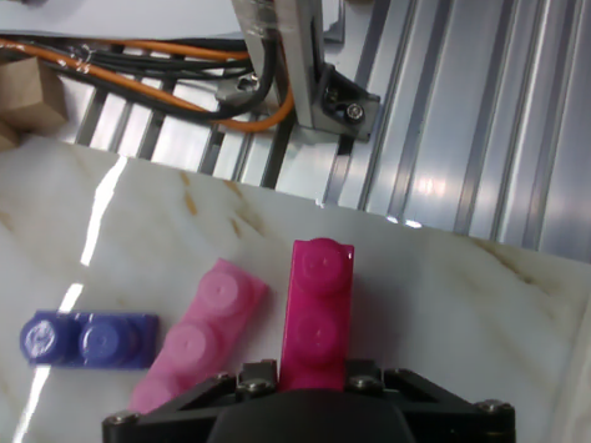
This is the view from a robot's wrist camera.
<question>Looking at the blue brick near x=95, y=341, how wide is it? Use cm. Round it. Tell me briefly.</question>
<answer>roughly 3 cm</answer>
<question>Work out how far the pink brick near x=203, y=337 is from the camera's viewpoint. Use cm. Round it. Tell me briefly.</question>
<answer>29 cm.</answer>
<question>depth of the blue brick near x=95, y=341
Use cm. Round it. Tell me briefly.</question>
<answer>Close to 29 cm.</answer>
